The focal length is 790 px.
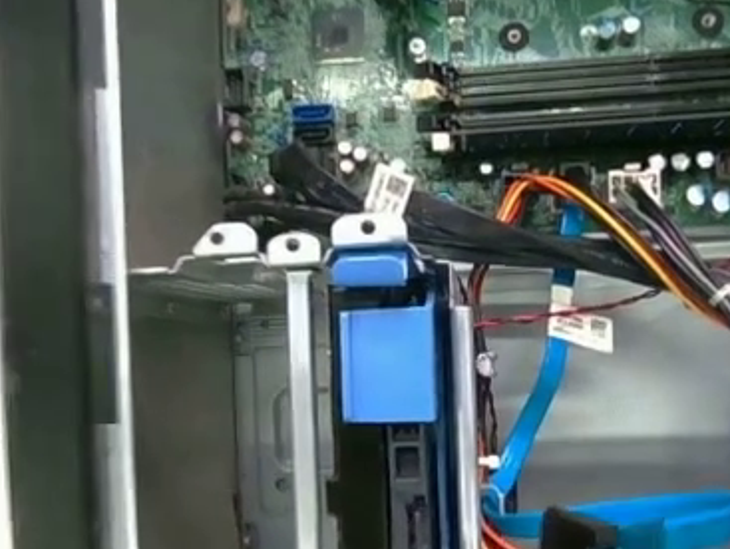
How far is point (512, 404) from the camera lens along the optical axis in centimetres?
33.0

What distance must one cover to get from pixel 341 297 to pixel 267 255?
20 millimetres

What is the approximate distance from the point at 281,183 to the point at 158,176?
58mm

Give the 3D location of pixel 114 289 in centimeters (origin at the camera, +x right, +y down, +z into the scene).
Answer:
(-5.7, 0.4, 18.0)

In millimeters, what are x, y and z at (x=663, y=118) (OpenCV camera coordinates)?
(110, -57, 295)

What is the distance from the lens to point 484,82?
319 millimetres

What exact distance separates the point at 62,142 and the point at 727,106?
0.782 ft

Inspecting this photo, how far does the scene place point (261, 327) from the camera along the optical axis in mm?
343

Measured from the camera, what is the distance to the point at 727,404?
31.9 centimetres

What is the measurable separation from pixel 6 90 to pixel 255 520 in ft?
0.71

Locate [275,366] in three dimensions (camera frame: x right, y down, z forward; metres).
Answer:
(-0.039, 0.040, 0.341)

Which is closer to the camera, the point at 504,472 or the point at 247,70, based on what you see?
the point at 504,472

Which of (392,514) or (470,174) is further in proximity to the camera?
(470,174)

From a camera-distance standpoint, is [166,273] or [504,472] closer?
[166,273]

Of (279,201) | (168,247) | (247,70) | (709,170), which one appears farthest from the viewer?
(247,70)

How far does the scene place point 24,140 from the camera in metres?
0.18

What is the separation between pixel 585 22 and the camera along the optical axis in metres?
0.32

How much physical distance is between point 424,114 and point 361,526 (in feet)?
0.61

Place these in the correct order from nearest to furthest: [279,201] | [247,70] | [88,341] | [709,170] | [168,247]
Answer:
1. [88,341]
2. [168,247]
3. [279,201]
4. [709,170]
5. [247,70]

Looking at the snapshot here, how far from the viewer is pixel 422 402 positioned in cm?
17.9

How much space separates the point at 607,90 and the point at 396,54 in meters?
0.09

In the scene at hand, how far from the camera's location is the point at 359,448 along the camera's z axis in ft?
0.60

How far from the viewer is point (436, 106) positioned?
0.32m
